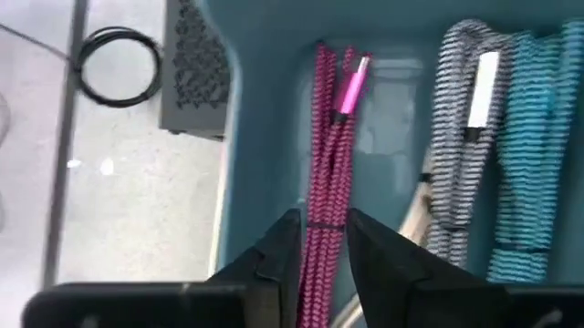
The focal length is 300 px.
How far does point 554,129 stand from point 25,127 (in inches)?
67.88

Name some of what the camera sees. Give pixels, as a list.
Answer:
- pink braided cable (326,205)

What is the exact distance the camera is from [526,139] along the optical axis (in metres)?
0.108

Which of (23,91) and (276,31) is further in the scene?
(23,91)

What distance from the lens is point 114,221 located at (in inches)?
45.62

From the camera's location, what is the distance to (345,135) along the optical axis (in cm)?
13.1

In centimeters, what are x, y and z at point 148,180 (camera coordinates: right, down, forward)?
(-56.0, 5.3, 112.7)

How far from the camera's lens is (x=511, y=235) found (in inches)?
4.47

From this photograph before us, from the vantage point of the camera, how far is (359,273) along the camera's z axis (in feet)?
0.290

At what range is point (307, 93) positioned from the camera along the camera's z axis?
139 mm

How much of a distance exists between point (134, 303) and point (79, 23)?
1588mm

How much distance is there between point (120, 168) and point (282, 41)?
1243 millimetres

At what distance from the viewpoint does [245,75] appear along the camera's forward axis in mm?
108

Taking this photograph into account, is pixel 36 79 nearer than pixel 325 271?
No

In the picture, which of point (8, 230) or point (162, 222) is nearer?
point (162, 222)

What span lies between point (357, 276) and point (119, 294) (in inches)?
2.84

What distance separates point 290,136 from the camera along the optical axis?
142mm

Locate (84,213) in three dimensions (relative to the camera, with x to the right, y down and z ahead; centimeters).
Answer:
(-85.6, 19.0, 119.3)
